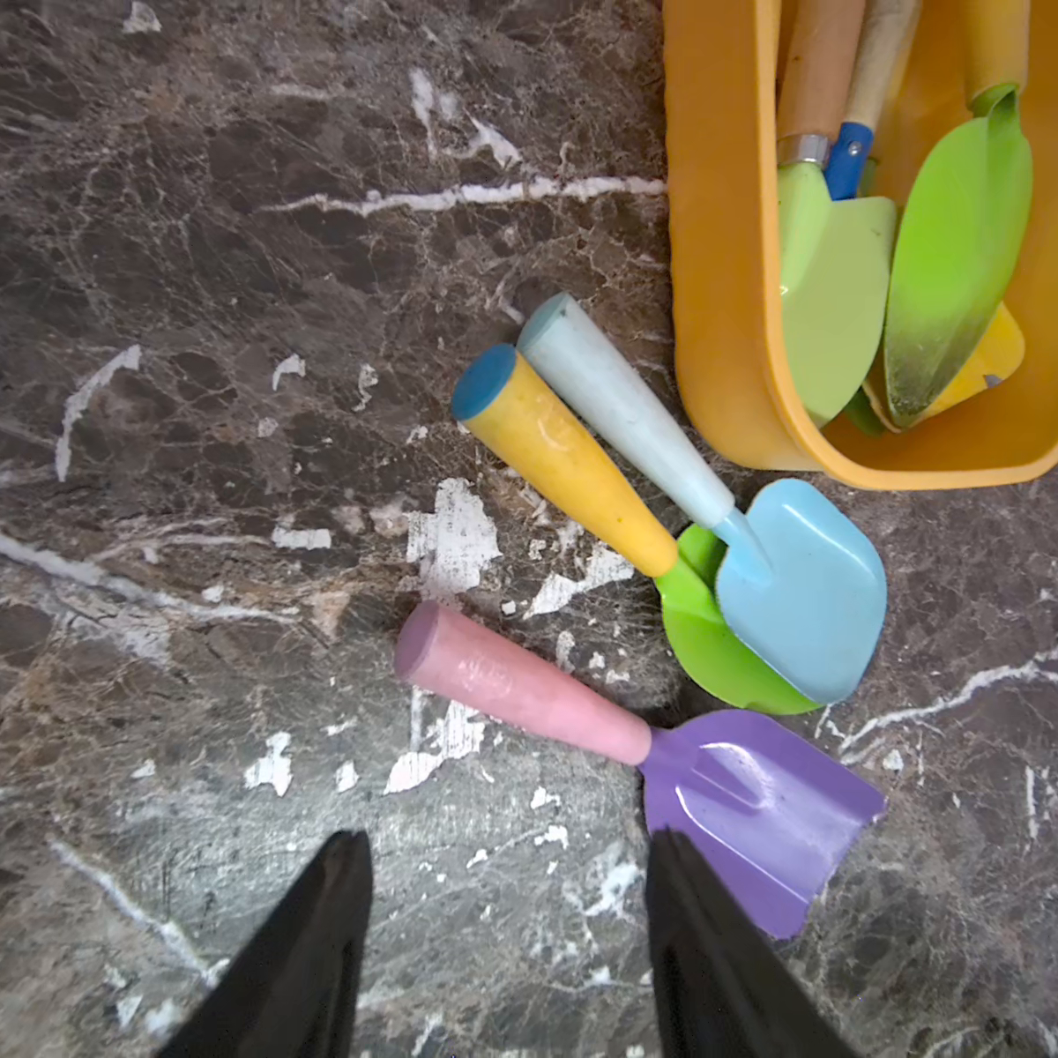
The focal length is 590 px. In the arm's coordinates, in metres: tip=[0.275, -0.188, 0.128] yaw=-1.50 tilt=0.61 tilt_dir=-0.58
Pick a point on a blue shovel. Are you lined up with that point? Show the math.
Blue shovel: at (799, 587)
Going straight down, the gripper lands at: (375, 687)
Gap right in the image ~ 0.173 m
Gap up in the image ~ 0.028 m
Image right, in the arm's axes = (cos(yaw), sin(yaw)) = (cos(-1.50), sin(-1.50)) = (0.071, -0.997)
Image up, in the arm's axes = (-sin(yaw), cos(yaw)) = (0.997, 0.071)
Move = gap right * image right + gap up * image up = 0.173 * (0.071, -0.997) + 0.028 * (0.997, 0.071) = (0.040, -0.170) m
Goal = tip + move = (0.275, -0.188) + (0.040, -0.170) = (0.315, -0.358) m
Distance to move = sqrt(0.040**2 + (-0.170)**2) = 0.175 m
Lined up (within 0.02 m)? 0.175 >= 0.02, so no
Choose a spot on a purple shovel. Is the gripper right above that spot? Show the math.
Purple shovel: at (762, 805)
Going straight down, the gripper lands at: (375, 687)
Gap right in the image ~ 0.147 m
Gap up in the image ~ -0.052 m
Image right, in the arm's axes = (cos(yaw), sin(yaw)) = (cos(-1.50), sin(-1.50)) = (0.071, -0.997)
Image up, in the arm's axes = (-sin(yaw), cos(yaw)) = (0.997, 0.071)
Move = gap right * image right + gap up * image up = 0.147 * (0.071, -0.997) + (-0.052) * (0.997, 0.071) = (-0.041, -0.150) m
Goal = tip + move = (0.275, -0.188) + (-0.041, -0.150) = (0.234, -0.338) m
Distance to move = sqrt((-0.041)**2 + (-0.150)**2) = 0.156 m
Lined up (within 0.02 m)? 0.156 >= 0.02, so no
